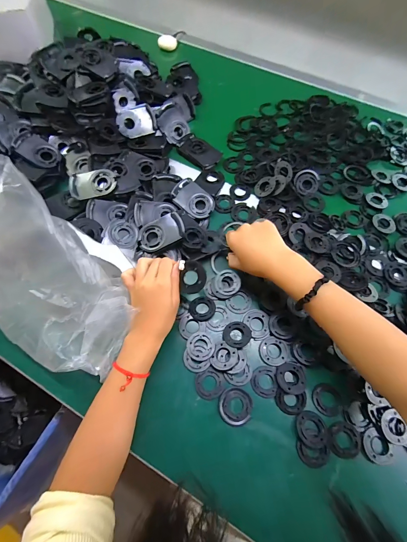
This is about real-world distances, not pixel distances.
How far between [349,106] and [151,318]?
702 mm

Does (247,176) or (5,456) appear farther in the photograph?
(5,456)

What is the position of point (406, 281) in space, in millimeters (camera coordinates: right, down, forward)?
(354, 19, 449)

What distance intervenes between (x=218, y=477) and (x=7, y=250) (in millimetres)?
395

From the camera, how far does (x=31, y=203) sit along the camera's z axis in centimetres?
28.9

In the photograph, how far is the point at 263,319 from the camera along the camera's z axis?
0.428m

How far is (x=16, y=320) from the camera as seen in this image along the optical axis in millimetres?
347

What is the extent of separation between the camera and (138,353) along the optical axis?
35.4 centimetres

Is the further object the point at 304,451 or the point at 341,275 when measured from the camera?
the point at 341,275

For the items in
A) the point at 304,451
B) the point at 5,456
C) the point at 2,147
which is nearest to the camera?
the point at 304,451

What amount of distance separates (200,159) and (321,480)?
23.22 inches

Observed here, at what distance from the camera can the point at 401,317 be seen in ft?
1.355

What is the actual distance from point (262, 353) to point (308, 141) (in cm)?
50.1

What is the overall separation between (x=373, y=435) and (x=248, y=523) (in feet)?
0.676

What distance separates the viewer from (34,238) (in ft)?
0.995

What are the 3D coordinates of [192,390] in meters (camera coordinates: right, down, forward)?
(-0.017, 0.181, 0.392)

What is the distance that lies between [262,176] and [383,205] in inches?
9.60

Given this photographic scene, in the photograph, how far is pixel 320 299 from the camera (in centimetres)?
32.0

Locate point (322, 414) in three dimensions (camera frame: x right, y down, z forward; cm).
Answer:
(17.3, 20.9, 37.5)

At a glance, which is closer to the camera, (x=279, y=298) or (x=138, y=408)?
(x=138, y=408)

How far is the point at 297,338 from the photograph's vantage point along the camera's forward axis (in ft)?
1.393

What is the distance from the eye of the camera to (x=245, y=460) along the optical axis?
0.357 meters

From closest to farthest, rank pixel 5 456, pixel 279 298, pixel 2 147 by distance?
1. pixel 279 298
2. pixel 2 147
3. pixel 5 456
